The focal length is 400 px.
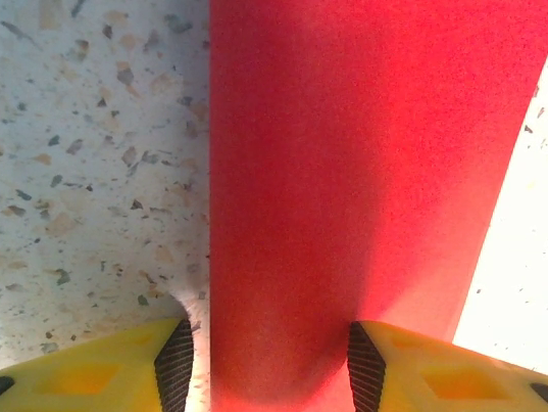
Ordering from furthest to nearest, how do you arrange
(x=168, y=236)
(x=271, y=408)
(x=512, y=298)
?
(x=512, y=298), (x=271, y=408), (x=168, y=236)

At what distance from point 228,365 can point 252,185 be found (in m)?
0.048

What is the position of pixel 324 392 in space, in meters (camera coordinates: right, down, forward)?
(0.013, 0.050, 0.109)

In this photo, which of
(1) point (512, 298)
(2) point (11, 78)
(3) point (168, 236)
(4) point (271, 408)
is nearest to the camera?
(2) point (11, 78)

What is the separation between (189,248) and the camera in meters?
0.084

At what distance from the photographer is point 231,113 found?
69 millimetres

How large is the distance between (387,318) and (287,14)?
80mm

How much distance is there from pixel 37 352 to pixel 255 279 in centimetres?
4.8

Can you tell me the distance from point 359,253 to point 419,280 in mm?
26

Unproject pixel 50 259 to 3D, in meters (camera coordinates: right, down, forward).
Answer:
(-0.042, 0.010, 0.074)

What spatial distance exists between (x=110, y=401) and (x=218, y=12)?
0.202 feet

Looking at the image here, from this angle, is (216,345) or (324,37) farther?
(216,345)

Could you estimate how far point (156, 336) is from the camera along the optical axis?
78 mm

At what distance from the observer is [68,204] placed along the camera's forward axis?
0.071 m

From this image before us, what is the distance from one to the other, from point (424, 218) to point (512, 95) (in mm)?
36

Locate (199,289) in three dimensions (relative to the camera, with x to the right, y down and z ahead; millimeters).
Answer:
(-17, 19, 90)

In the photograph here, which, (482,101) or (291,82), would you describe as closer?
(291,82)

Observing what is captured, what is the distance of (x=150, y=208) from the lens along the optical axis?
0.077 metres

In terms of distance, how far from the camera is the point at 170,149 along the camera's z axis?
0.073 metres

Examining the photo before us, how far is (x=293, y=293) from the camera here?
89mm

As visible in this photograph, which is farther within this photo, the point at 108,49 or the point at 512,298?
the point at 512,298

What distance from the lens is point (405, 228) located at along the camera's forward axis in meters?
0.095

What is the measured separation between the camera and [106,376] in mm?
69
